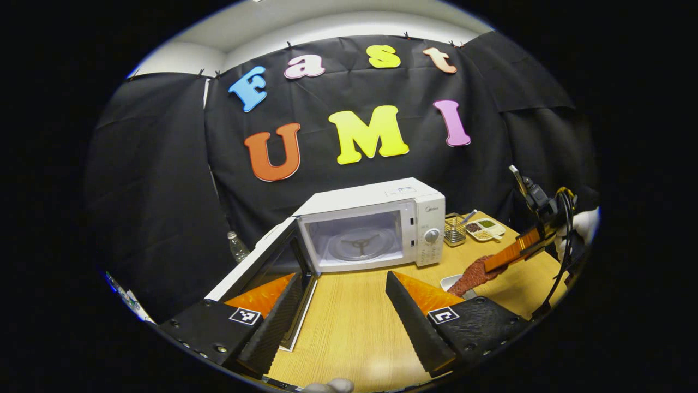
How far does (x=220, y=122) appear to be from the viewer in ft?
2.226

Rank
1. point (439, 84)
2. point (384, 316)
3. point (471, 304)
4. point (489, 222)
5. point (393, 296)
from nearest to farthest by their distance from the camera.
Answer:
point (471, 304)
point (393, 296)
point (384, 316)
point (489, 222)
point (439, 84)

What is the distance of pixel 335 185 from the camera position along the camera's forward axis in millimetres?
786

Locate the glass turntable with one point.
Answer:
[360, 245]

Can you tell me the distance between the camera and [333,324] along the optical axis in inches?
11.62

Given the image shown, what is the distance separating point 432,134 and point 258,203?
92.8 cm

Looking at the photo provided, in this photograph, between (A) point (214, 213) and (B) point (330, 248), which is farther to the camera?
(A) point (214, 213)

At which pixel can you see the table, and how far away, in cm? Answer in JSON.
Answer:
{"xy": [354, 322], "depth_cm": 29.6}

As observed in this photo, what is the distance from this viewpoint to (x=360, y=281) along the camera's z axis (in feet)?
1.440

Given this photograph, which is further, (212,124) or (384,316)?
(212,124)

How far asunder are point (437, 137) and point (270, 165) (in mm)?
813

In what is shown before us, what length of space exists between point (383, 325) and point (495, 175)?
98.2cm

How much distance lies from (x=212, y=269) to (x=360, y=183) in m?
0.927

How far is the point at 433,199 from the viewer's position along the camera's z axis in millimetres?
365

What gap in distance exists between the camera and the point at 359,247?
0.563 m

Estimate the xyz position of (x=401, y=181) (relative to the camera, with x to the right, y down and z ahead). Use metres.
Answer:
(0.191, -0.073, 0.592)

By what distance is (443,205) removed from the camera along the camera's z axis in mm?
366

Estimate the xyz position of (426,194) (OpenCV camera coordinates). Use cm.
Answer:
(19.6, -1.6, 39.9)

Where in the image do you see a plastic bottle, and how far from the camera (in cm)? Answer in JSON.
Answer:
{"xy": [238, 246], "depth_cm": 44.7}

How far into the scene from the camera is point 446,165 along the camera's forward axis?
0.731 meters

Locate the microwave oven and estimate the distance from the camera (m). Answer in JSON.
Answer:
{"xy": [376, 224], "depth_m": 0.657}
